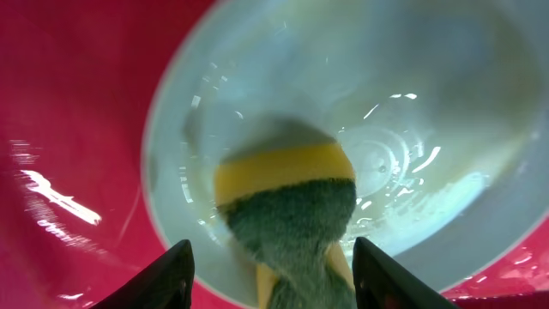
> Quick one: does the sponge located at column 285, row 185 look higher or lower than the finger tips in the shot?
higher
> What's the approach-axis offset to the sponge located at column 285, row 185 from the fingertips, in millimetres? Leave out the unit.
17
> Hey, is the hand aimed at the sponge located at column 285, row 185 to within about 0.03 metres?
yes
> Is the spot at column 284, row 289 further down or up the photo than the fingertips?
down
